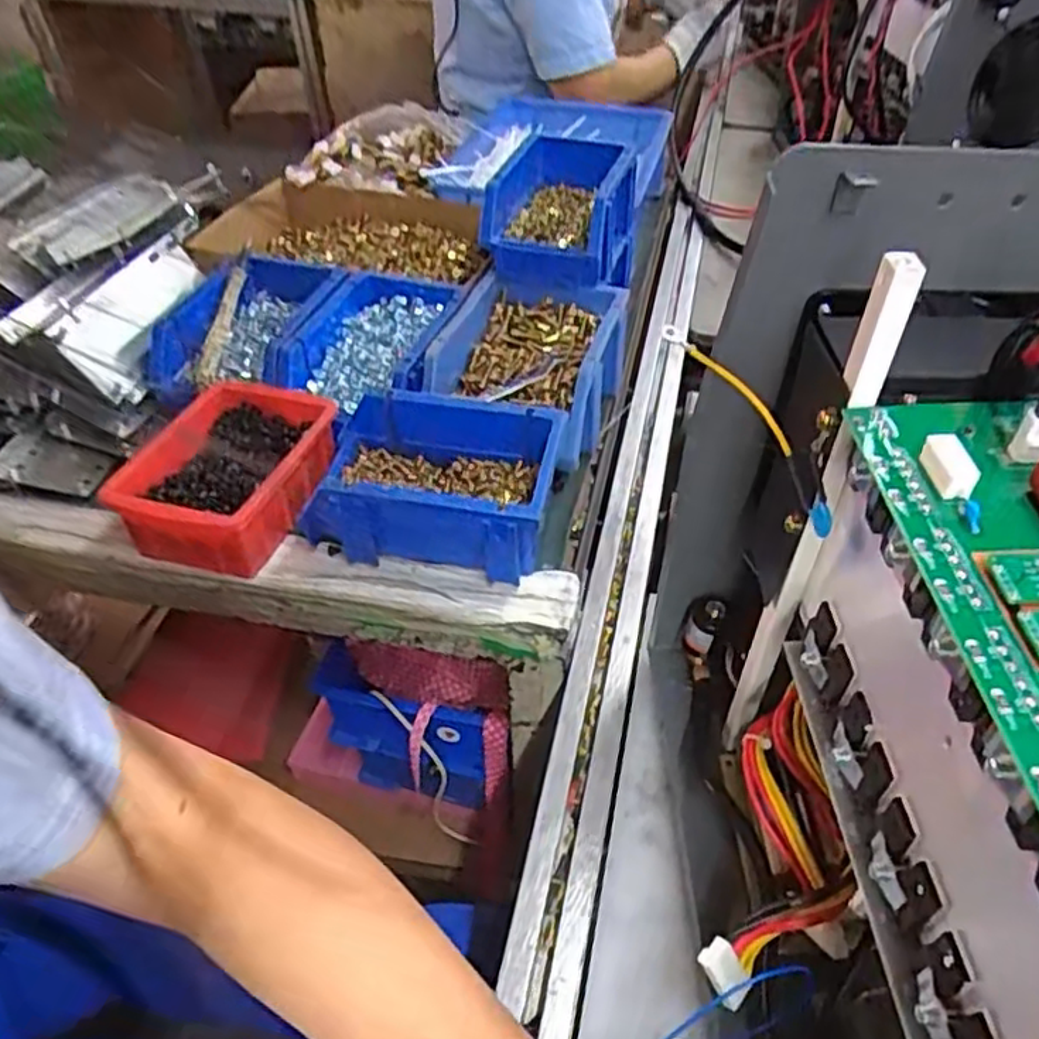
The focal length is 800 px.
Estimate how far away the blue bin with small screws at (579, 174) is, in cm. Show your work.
Opposite edges: (481, 212), (636, 212)
Physical size ≈ 13.4 cm
Apparent size = 636 - 481 = 155 px
Depth = focal length · physical size / apparent size = 800 · 13.4 / 155 = 69.2 cm
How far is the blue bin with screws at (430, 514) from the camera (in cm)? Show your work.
Opposite edges: (316, 488), (545, 521)
Physical size ≈ 15.4 cm
Apparent size = √((545 - 316)² + (521 - 488)²) = 231 px
Depth = focal length · physical size / apparent size = 800 · 15.4 / 231 = 53.3 cm
